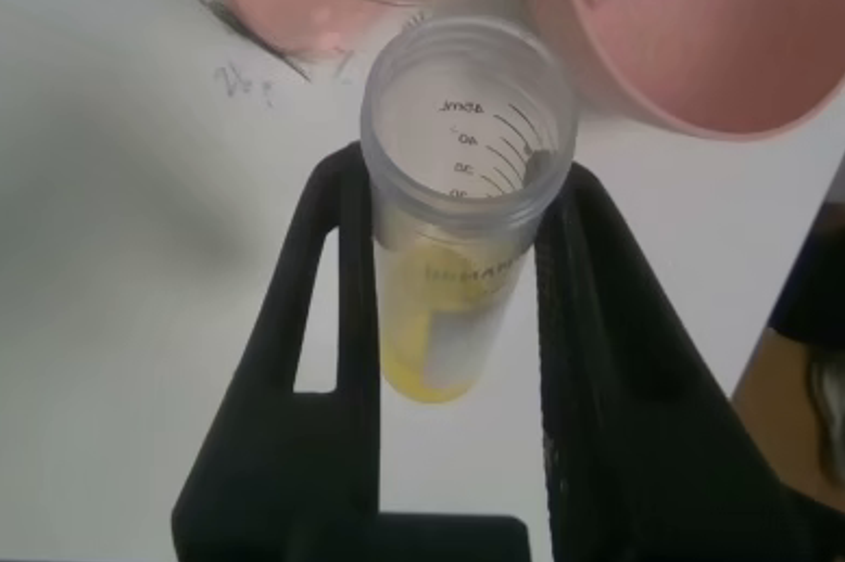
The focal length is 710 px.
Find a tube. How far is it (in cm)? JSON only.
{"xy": [452, 317], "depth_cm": 12.9}
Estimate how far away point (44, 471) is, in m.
0.254
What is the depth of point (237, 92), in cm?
27.1
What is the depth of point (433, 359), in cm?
14.6
